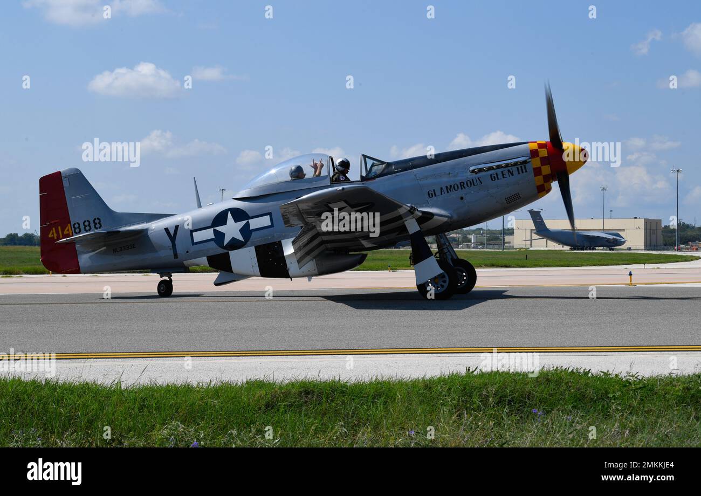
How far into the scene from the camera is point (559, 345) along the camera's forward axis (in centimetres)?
838

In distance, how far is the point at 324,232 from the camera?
14.7 meters

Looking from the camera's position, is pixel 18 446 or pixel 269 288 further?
pixel 269 288

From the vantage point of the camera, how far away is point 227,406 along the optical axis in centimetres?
513

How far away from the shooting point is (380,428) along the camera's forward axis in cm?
480

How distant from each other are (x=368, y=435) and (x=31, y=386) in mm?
3359

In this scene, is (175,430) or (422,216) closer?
(175,430)

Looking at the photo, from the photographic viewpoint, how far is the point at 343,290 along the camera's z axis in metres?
19.3

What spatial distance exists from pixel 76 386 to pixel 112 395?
644 mm

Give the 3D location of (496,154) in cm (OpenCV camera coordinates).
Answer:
(361, -230, 1505)

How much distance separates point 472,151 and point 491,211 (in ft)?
5.11

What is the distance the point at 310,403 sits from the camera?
533 centimetres

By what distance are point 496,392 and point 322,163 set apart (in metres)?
10.8

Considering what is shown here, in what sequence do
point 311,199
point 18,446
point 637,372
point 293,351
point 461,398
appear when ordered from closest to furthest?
point 18,446 < point 461,398 < point 637,372 < point 293,351 < point 311,199

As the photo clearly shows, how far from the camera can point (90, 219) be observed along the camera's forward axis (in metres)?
17.5

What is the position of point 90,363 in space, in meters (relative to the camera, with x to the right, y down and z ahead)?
(-3.22, 1.43, 7.58)

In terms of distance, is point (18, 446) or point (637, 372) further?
point (637, 372)

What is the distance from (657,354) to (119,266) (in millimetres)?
14023

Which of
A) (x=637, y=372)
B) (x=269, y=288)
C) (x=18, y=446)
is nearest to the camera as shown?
(x=18, y=446)

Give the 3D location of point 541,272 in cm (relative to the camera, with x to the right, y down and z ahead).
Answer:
(987, 127, 3161)

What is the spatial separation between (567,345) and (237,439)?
17.5 feet

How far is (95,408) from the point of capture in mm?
5066

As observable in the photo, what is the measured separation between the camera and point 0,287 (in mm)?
23266
